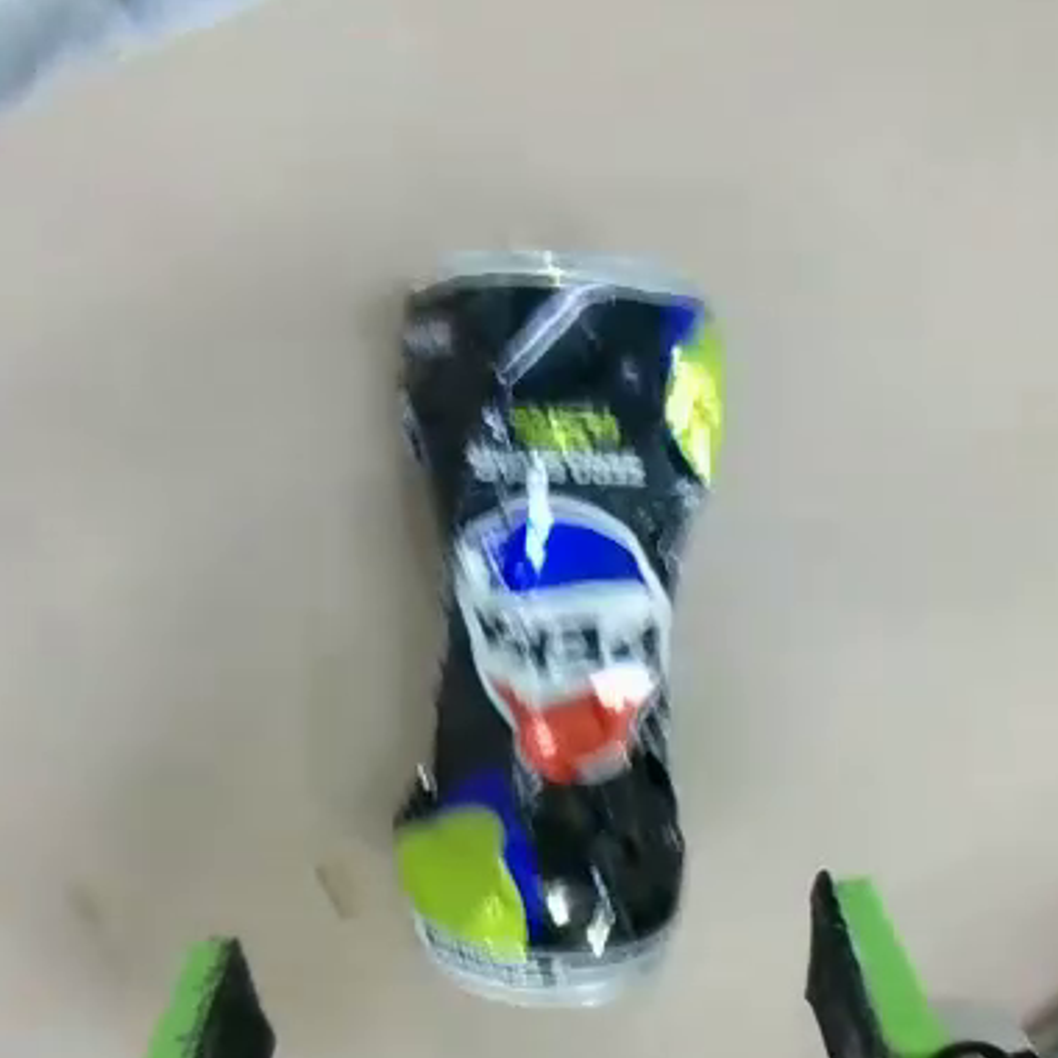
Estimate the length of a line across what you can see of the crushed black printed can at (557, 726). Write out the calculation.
Real span ≈ 13.1 cm
Endpoints: (554, 1004), (563, 258)
Span in pixels = √((563 − 554)² + (1004 − 258)²) = 746 px
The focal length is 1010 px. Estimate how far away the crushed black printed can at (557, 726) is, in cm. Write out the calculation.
Distance from the camera = focal length × real span ÷ span in pixels = 1010 × 13.1 ÷ 746 = 17.7 cm
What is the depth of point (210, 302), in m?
0.198
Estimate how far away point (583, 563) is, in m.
0.171
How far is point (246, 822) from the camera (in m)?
0.219
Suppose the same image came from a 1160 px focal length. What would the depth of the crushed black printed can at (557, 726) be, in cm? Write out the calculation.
Distance from the camera = focal length × real span ÷ span in pixels = 1160 × 13.1 ÷ 746 = 20.4 cm
